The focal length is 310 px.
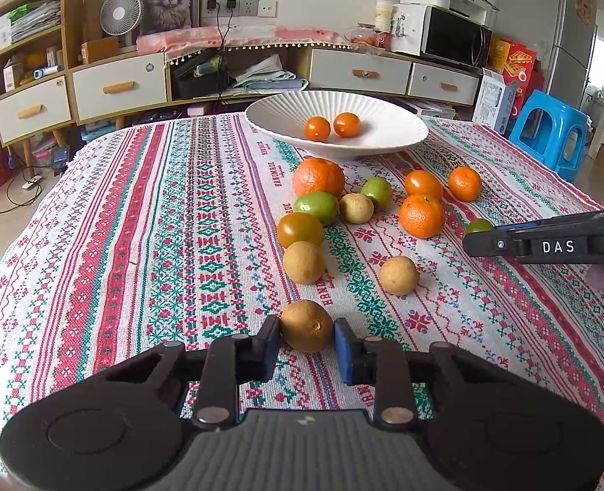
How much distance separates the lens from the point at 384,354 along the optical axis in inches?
3.57

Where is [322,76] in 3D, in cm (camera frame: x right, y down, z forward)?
(7.9, -67.0, 110.6)

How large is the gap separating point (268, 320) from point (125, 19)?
1.28m

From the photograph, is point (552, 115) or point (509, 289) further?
point (552, 115)

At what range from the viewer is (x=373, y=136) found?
0.36 metres

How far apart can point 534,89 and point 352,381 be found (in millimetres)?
1861

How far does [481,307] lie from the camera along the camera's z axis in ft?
0.60

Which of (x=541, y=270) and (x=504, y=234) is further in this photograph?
(x=541, y=270)

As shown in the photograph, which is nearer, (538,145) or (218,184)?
(218,184)

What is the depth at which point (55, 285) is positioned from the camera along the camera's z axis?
173 millimetres

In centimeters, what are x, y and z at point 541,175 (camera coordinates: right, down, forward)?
(39.4, -11.8, 39.4)

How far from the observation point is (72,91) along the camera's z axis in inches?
31.37

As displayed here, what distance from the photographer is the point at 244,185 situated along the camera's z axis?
11.14 inches

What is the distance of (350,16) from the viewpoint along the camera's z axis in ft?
3.86

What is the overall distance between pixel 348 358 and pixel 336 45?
1246 millimetres

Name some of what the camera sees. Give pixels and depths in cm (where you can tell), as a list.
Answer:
- blue stool (550, 131)
- white ribbed bowl (282, 114): 36.8 cm
- patterned tablecloth (169, 238): 21.7 cm
- brown round fruit (307, 326): 14.0 cm
- microwave (454, 39): 108.2 cm

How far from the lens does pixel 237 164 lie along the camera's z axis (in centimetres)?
30.4

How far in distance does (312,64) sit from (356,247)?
109.3 centimetres
